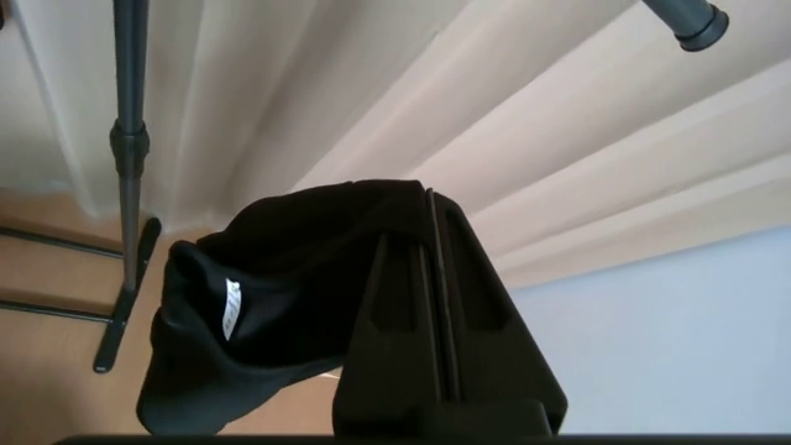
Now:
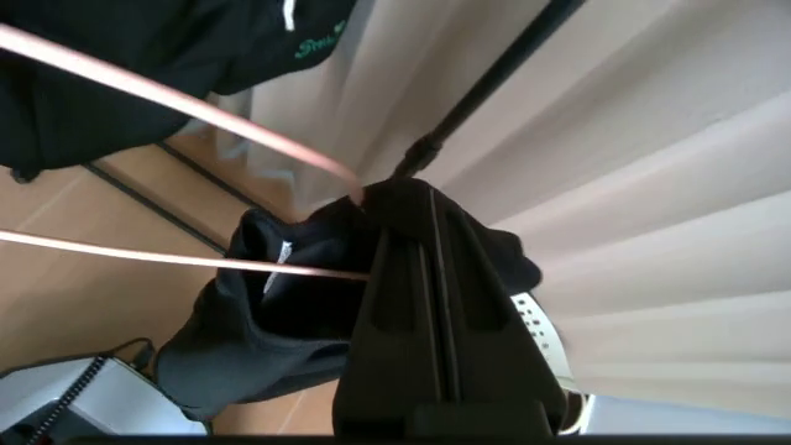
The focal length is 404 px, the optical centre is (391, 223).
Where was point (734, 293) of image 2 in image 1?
[518, 188]
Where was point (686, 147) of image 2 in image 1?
[428, 65]
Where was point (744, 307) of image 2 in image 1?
[529, 197]
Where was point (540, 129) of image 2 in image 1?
[300, 73]
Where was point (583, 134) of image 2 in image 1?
[338, 70]
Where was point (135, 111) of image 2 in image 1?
out of view
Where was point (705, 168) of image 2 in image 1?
[454, 82]
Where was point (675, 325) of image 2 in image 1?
[489, 227]
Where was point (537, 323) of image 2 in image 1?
hidden
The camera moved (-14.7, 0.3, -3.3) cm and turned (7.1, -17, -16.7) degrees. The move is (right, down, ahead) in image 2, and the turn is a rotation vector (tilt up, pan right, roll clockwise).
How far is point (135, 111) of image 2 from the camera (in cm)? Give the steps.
Same point in image 1: out of view, so can't triangulate
Depth by eye ≈ 52.4 cm
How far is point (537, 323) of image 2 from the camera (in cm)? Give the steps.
Same point in image 1: hidden, so can't triangulate
Depth by eye ≈ 115.1 cm
